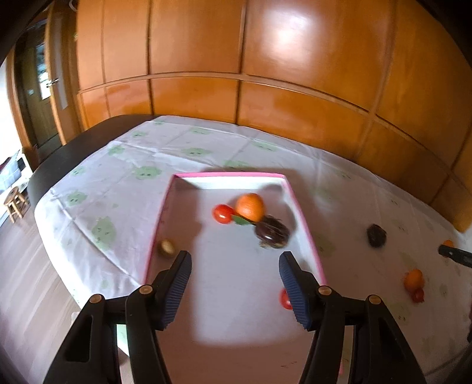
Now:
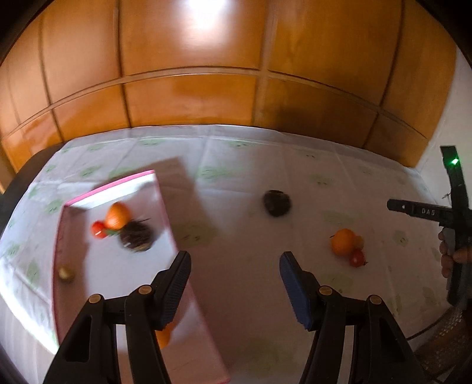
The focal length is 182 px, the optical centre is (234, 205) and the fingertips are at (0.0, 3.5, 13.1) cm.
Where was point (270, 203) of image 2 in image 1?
[373, 234]
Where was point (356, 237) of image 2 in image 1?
[422, 278]
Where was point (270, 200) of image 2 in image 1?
[373, 233]
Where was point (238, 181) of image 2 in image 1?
[347, 208]
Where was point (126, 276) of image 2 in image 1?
[249, 269]
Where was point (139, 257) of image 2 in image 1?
[267, 253]
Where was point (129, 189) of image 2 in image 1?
[253, 184]
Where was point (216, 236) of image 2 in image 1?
[335, 251]
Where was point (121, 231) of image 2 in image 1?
[257, 223]
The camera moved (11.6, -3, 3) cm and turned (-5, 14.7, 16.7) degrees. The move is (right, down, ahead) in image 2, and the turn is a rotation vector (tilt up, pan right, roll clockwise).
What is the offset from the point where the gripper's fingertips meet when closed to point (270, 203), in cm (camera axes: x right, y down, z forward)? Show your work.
Match in image 1: (373, 234)
Lens distortion: too large to triangulate
Depth by eye: about 25.5 cm
Right of the camera = (x - centre x) * depth / focal length = (270 - 234) * 25.5 / 182 = 5.0 cm
Down from the camera = (y - centre y) * depth / focal length = (203 - 205) * 25.5 / 182 = -0.3 cm
Offset = (right, down, depth) - fingertips = (5.0, -0.3, 25.5) - (0.0, 3.5, 13.1) = (5.0, -3.8, 12.4) cm
Between the fingers? no
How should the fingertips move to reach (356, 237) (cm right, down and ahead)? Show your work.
Match in image 1: (422, 278)
Lens distortion: too large to triangulate
Depth by eye: about 22.7 cm
Right of the camera: about 18.5 cm
Down from the camera: about 4.8 cm
Offset = (right, down, depth) - fingertips = (18.5, 4.8, 22.7) - (0.0, 3.5, 13.1) = (18.5, 1.3, 9.6) cm
Between the fingers? no
